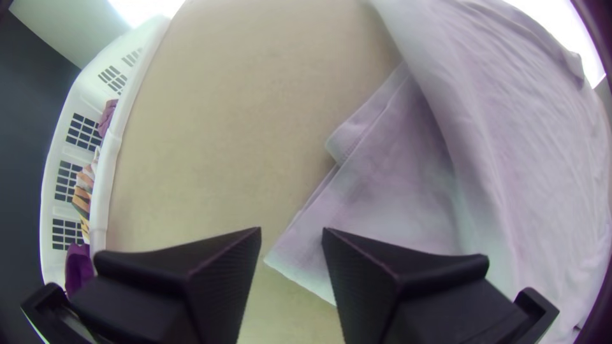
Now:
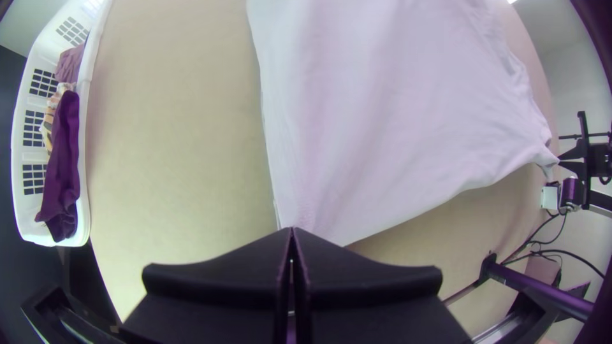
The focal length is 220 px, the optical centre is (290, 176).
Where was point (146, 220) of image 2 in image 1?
out of view
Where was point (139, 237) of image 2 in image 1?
out of view
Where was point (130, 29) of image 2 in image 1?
[152, 172]
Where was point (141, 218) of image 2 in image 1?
out of view
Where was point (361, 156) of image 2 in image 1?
out of view
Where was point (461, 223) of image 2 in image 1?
out of view
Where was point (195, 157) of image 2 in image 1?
out of view
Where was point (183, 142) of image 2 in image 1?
out of view
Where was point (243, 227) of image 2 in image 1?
out of view
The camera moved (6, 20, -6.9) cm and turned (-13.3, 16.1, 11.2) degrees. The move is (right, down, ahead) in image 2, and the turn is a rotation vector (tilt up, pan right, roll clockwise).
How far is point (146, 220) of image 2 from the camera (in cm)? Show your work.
In image 1: out of view, so can't triangulate
Estimated depth: about 20.4 cm
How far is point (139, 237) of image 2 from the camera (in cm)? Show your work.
In image 1: out of view, so can't triangulate
Estimated depth: about 20.3 cm
